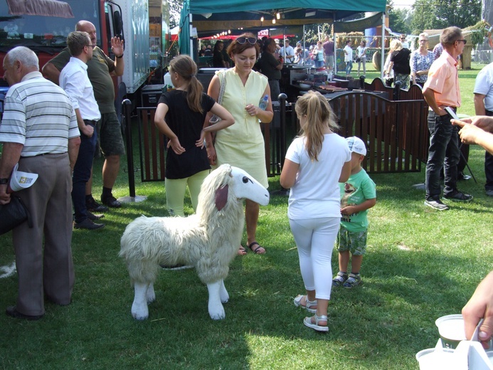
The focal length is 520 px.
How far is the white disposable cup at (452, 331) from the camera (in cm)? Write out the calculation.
Endpoints: (451, 314), (451, 348)
Actual span ≈ 16.1 cm
Span in the image = 348 - 314 = 34 px
Distance from the camera = focal length × actual span / span in the image = 520 × 16.1 / 34 = 246.2 cm
